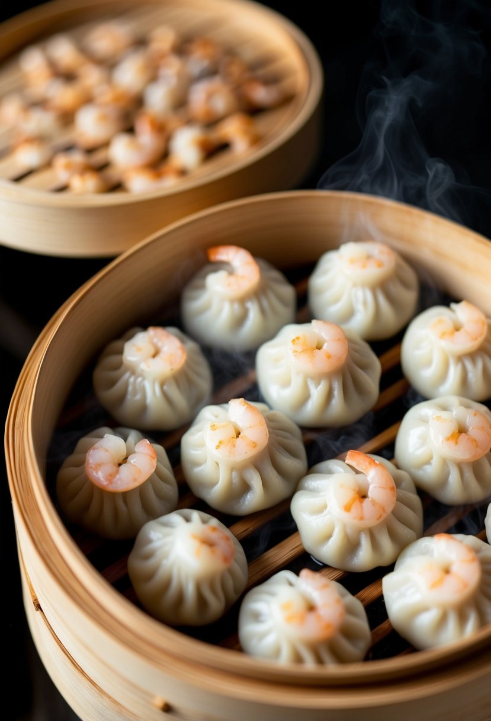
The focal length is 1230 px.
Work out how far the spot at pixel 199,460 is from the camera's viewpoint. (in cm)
50.1 cm

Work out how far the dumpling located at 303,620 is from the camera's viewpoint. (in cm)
43.4 cm

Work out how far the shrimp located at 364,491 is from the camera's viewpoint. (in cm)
47.6 cm

